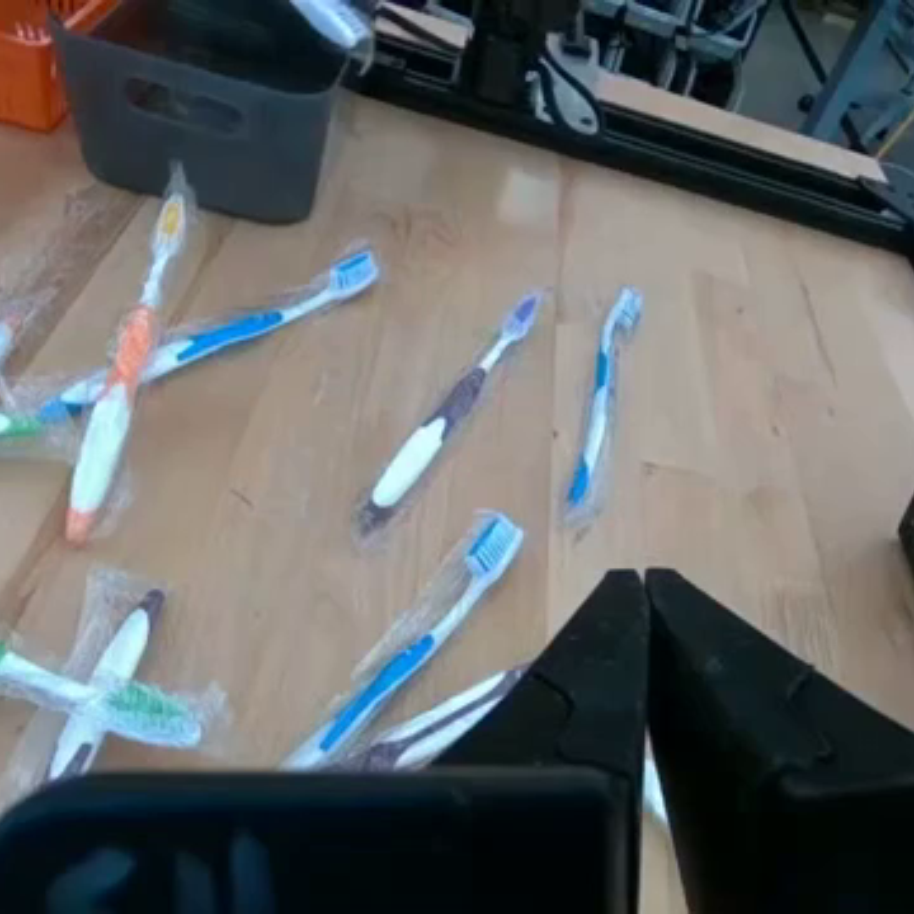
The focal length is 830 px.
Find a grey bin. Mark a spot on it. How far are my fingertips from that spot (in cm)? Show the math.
Where the fingertips would meet: pixel (639, 601), depth: about 10.9 cm
Grey bin: pixel (201, 79), depth: about 40.2 cm
Ahead = object depth - fingertip depth = 40.2 - 10.9 = 29.3 cm
Right of the fingertips: about -18.7 cm
Down from the fingertips: about -20.6 cm
Distance = sqrt(ahead^2 + right^2 + down^2) = sqrt(29.3^2 + (-18.7)^2 + (-20.6)^2) = 40.4 cm
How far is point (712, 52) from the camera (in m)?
2.062
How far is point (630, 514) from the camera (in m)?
0.396
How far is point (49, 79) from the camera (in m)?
0.440
